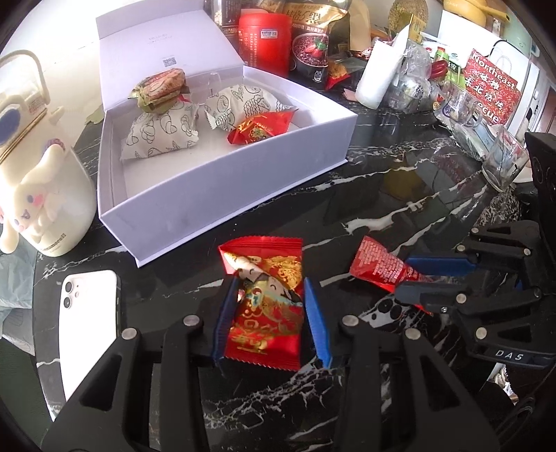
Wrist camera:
- What's the distance to the open white box at (222, 181) from the camera position?
- about 13.8 centimetres
- The red canister at (266, 42) is how far from the camera?
- about 28.0 centimetres
- Which has more distance from the camera: the black marble table at (348, 216) or the point at (382, 80)?
- the point at (382, 80)
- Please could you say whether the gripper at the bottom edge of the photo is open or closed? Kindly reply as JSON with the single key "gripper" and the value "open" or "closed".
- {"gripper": "open"}
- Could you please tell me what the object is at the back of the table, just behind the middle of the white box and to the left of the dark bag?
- A red canister
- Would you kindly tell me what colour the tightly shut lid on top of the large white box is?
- The large white box isn't shut; its white lid is raised at the back.
